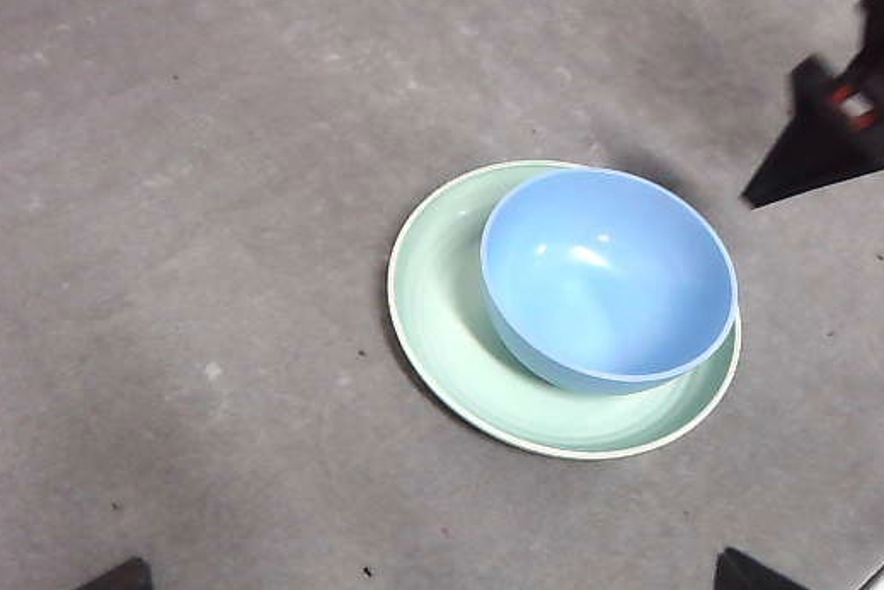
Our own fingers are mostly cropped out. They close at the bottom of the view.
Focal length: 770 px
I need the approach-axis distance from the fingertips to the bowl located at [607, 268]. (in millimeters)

Around 350 mm forward.

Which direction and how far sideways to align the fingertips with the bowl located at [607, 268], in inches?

Roughly 3.9 in right for the bowl located at [607, 268].

